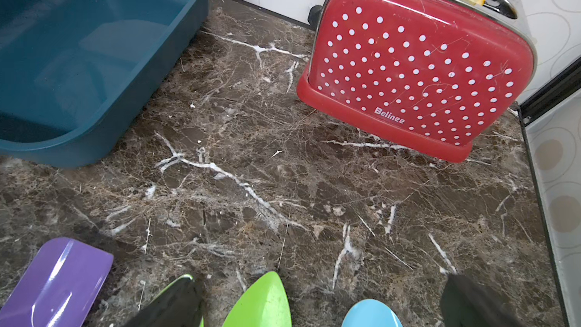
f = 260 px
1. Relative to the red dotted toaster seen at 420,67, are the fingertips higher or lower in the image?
Lower.
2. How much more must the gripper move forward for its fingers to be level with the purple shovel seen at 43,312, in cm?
7.6 cm.
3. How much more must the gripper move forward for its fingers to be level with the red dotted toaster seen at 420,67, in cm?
23.7 cm.
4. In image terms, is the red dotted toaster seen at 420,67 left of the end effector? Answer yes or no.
No.
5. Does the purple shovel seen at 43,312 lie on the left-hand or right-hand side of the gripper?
Left.
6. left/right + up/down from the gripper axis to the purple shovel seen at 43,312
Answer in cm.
Left 24.6 cm; down 13.9 cm.
